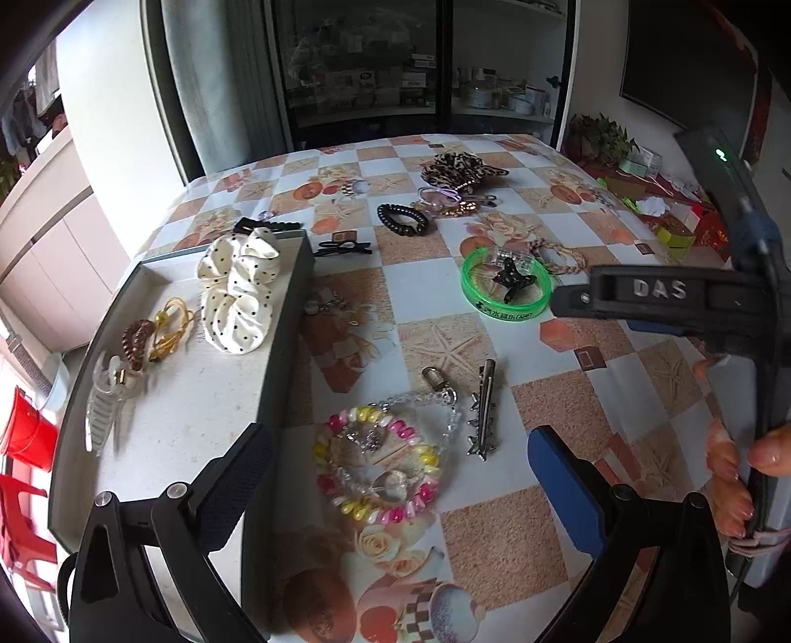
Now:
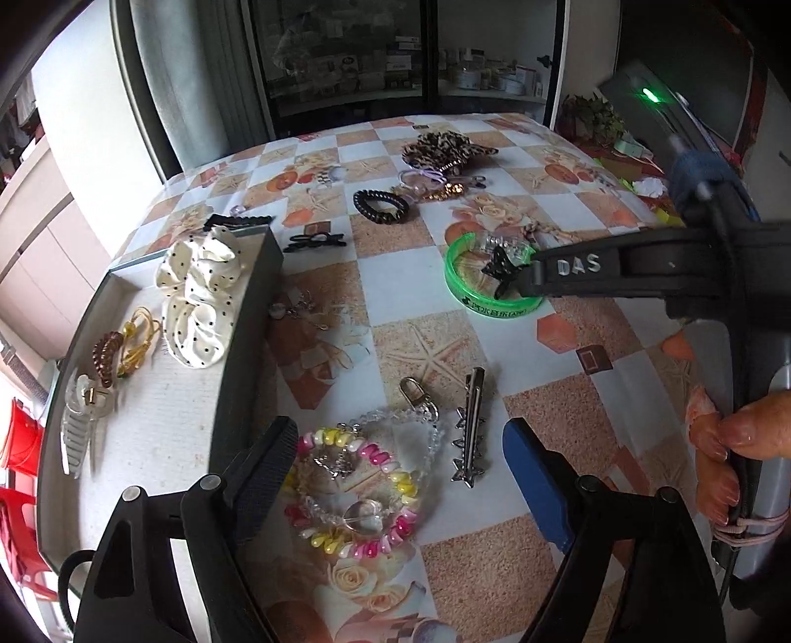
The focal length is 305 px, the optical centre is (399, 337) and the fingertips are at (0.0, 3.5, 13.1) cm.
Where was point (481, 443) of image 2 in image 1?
[492, 424]
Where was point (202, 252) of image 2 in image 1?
[245, 249]
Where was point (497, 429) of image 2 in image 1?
[507, 414]
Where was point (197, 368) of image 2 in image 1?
[234, 354]
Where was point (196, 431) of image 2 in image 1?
[232, 410]
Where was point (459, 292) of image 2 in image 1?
[473, 298]
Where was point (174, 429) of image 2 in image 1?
[209, 409]
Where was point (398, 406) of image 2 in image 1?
[421, 391]
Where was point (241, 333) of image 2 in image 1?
[282, 324]
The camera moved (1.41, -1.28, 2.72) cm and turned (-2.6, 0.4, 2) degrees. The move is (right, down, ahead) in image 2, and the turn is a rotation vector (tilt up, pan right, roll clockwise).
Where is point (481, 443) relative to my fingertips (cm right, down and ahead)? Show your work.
Same point in image 1: (492, 424)
Lens distortion: small
Corrected for the turn = (492, 424) rotated by (2.6, -0.4, -2) degrees = (491, 406)
Parallax in y = 406 - 443 = -37 px
Pixels from centre = 406 - 337 = 69 px
Depth = (focal length · move down - pixels from centre · move ahead) / parallax = (305 · (-1.28) - 69 · 2.72) / (-37) = (-390.4 - 187.68) / (-37) = -578.08 / (-37) = 15.6 cm
Right of the camera ≈ 4.5 cm
Down from the camera ≈ 5.8 cm
From the fingertips = (right, down, depth) - fingertips = (4.5, 5.8, 15.6) - (0.0, 3.5, 13.1) = (4.5, 2.3, 2.5) cm
Is that point where the fingertips would close? no
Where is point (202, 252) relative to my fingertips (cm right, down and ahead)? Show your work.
Same point in image 1: (245, 249)
Lens distortion: too large to triangulate
Depth by eye ≈ 16.2 cm
Right of the camera ≈ -12.7 cm
Down from the camera ≈ -5.6 cm
From the fingertips = (right, down, depth) - fingertips = (-12.7, -5.6, 16.2) - (0.0, 3.5, 13.1) = (-12.7, -9.1, 3.1) cm
Is that point where the fingertips would close? no
